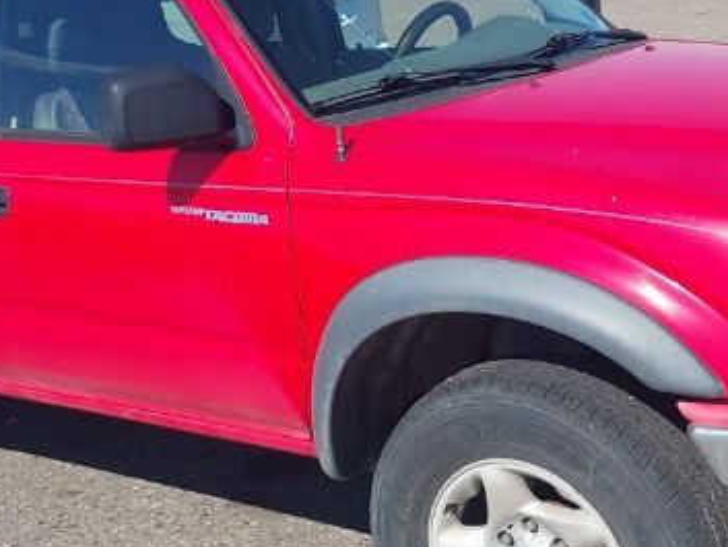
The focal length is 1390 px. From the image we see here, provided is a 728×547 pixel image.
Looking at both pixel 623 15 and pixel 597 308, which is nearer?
pixel 597 308

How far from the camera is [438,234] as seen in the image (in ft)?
9.94

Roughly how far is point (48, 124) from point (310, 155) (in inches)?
37.4

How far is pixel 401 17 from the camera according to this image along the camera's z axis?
3.89 metres

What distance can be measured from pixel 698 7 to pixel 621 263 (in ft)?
53.3

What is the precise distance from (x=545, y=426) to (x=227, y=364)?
3.23 ft

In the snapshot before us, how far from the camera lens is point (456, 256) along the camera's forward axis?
2.99 m

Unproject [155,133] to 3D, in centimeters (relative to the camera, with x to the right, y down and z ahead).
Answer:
(-48, -32, 318)

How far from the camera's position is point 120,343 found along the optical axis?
3.74m

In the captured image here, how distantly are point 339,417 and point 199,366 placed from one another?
0.47m

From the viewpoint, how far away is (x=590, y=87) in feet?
11.4

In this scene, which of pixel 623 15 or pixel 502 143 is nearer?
pixel 502 143

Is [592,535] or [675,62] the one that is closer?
[592,535]

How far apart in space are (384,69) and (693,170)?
1.05 m

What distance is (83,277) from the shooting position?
373 centimetres

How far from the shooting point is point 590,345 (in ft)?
9.19

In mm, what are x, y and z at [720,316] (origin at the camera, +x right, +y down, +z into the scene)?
(685, 83, 2682)

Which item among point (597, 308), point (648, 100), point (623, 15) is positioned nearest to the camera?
point (597, 308)

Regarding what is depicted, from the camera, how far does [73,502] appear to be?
4653 mm

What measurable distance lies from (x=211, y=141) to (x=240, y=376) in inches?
23.7

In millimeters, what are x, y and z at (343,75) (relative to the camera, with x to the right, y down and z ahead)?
(-53, -507, 3557)

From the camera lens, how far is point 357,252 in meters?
3.17

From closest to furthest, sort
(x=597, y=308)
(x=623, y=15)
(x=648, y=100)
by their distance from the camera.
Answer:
(x=597, y=308) < (x=648, y=100) < (x=623, y=15)
